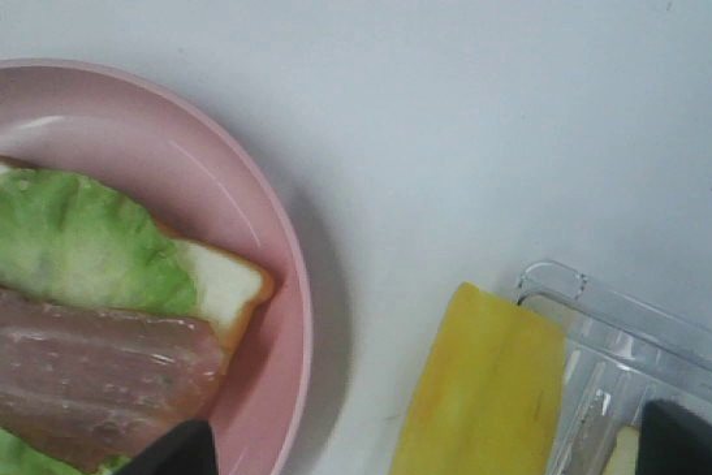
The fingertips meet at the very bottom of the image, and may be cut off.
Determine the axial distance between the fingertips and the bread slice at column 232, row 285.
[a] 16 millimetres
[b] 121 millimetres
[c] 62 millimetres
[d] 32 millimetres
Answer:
[b]
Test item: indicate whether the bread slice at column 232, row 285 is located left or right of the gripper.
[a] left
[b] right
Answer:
[a]
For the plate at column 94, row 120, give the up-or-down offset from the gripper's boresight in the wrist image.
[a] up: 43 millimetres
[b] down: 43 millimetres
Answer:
[a]
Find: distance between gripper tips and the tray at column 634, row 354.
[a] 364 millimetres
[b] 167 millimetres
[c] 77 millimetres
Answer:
[b]
